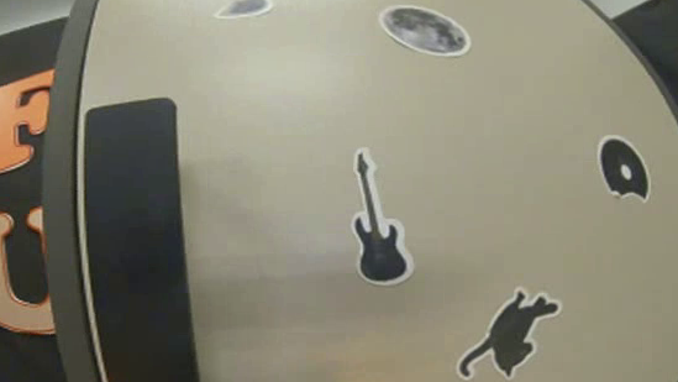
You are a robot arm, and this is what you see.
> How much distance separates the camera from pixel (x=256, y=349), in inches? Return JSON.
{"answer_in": 5.5}
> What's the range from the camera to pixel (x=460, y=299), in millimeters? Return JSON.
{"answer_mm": 160}
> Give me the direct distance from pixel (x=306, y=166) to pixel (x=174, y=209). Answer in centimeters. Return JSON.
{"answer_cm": 6.3}
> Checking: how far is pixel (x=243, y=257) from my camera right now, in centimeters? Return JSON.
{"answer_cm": 14.6}
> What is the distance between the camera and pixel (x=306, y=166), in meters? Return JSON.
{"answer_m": 0.159}
